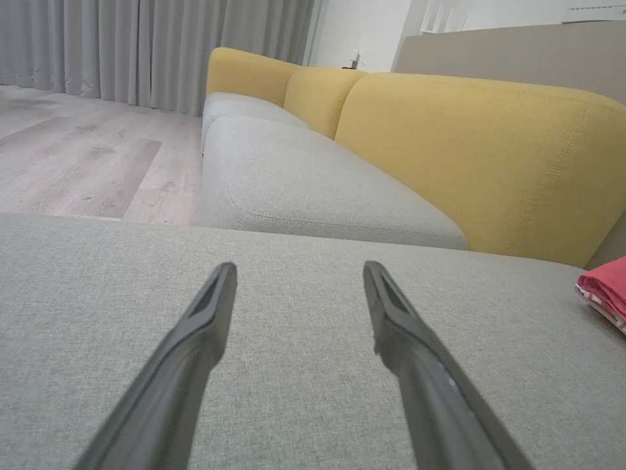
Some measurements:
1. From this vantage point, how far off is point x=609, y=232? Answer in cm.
Around 75.5cm.
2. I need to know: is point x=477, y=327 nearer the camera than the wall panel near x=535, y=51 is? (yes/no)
Yes.
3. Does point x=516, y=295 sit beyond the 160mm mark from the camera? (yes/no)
Yes.
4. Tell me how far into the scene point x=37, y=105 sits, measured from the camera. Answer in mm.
Around 2210mm.
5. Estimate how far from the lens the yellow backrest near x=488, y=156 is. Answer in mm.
Around 759mm.
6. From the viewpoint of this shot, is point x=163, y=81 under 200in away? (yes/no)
Yes.
